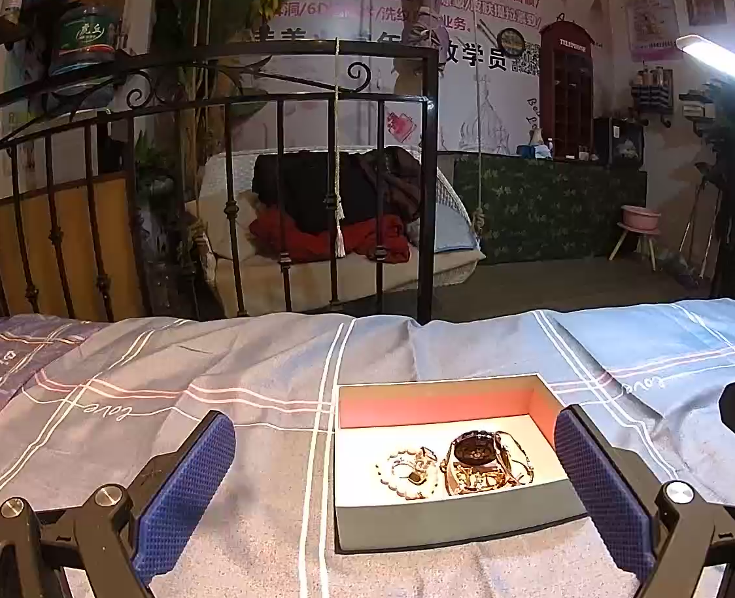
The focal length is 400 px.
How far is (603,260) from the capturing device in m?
2.693

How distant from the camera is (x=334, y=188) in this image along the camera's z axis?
86.9 cm

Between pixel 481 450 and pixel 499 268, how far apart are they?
2.335m

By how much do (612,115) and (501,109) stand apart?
1.178 metres

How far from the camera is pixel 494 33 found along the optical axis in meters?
2.453

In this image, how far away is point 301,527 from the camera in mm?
248

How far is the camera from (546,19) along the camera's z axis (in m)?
2.481

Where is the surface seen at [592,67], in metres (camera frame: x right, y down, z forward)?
(1.892, -1.993, 2.622)

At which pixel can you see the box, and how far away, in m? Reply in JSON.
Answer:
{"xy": [449, 527], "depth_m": 0.229}

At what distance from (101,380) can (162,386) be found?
3.58 inches

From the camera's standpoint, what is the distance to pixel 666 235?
2.523m

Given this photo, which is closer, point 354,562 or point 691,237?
point 354,562

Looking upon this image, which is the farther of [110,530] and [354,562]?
[354,562]

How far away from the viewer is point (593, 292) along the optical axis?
2.077 metres

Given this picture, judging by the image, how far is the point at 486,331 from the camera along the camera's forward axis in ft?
1.789

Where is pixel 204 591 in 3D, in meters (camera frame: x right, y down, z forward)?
(-0.105, 0.180, 0.185)

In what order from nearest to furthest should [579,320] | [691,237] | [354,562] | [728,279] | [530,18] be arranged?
[354,562]
[579,320]
[728,279]
[691,237]
[530,18]

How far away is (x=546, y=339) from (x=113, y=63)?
0.977 meters
